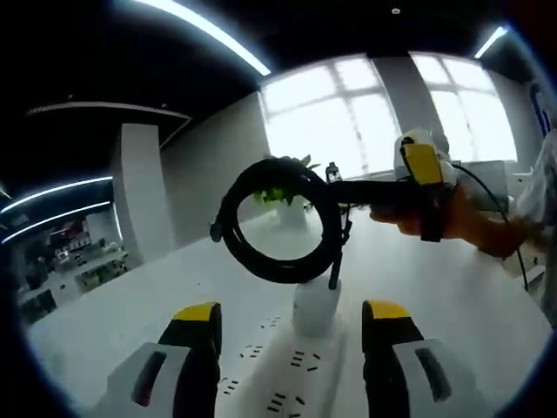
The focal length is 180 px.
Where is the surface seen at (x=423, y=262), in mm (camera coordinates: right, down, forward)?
(227, 71, 240)

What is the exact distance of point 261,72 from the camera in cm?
182.5

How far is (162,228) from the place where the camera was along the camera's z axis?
251.5 centimetres

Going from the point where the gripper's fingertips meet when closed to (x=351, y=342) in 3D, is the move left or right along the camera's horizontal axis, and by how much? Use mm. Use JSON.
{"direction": "right", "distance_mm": 65}

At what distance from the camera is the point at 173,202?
3006mm

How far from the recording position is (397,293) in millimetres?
197

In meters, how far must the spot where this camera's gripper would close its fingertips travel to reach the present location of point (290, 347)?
0.060

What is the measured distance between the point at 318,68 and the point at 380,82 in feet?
2.943

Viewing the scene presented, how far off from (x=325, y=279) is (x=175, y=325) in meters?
0.121

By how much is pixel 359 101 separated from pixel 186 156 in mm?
2846

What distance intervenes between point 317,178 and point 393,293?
0.622ft

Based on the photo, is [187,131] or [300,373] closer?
[300,373]

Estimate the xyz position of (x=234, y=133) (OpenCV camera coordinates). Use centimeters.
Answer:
(-77.5, -127.0, 244.0)

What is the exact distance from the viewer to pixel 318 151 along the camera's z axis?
2233 mm

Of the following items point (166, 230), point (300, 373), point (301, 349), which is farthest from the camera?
point (166, 230)

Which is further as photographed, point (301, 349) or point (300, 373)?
point (301, 349)

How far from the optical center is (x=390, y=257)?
301 millimetres

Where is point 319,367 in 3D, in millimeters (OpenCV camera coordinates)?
(25, 113, 105)

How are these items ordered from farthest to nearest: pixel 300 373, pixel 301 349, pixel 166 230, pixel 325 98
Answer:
pixel 166 230 > pixel 325 98 > pixel 301 349 > pixel 300 373

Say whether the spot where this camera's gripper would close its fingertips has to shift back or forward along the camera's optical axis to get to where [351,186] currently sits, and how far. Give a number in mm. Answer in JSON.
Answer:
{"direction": "forward", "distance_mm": 60}

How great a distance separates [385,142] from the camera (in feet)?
6.350

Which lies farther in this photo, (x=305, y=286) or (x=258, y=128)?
(x=258, y=128)

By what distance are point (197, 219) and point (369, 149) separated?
9.387 feet

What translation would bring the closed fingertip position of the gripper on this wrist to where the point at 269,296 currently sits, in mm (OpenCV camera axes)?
(-24, 65, 136)

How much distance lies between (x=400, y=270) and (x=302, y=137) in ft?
7.608

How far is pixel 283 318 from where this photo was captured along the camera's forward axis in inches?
6.86

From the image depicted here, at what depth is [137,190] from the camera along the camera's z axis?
6.965ft
